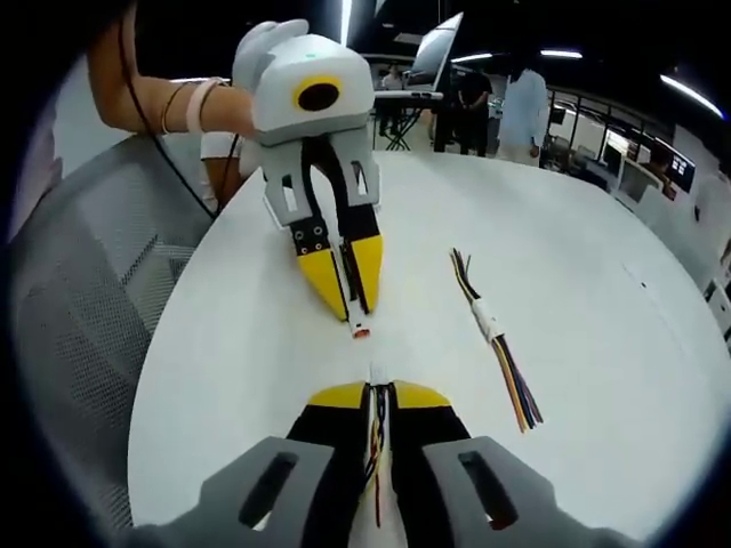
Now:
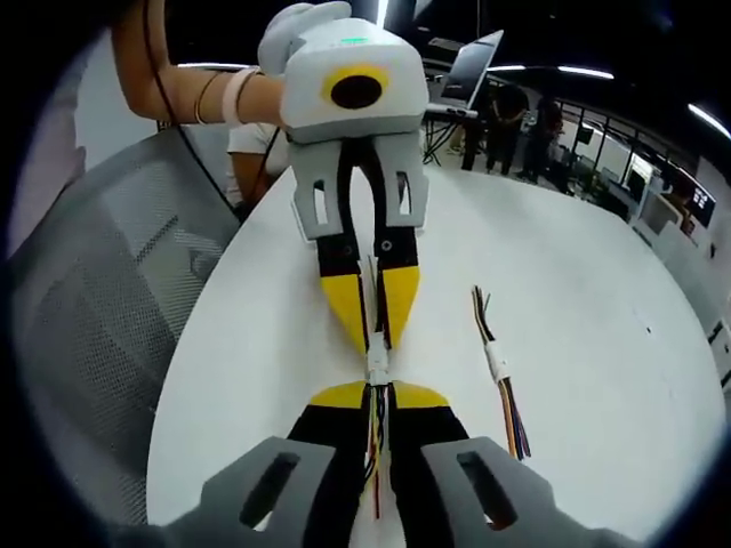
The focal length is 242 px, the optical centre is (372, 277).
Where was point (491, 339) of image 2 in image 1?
[477, 297]
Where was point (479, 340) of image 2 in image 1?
[463, 299]
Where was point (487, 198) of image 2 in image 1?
[461, 174]
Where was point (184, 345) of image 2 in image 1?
[160, 335]
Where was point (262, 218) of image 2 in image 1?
[235, 212]
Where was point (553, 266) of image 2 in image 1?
[535, 229]
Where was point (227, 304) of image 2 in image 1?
[203, 292]
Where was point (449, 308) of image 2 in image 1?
[428, 273]
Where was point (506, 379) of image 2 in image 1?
[500, 337]
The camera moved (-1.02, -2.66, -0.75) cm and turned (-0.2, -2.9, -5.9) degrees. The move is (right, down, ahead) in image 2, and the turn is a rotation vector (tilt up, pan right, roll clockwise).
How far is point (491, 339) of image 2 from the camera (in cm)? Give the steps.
Match in image 1: (477, 297)
Lens distortion: too large to triangulate
Depth by eye ≈ 17.5 cm
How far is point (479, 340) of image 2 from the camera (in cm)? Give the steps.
Match in image 1: (463, 299)
Lens distortion: too large to triangulate
Depth by eye ≈ 17.9 cm
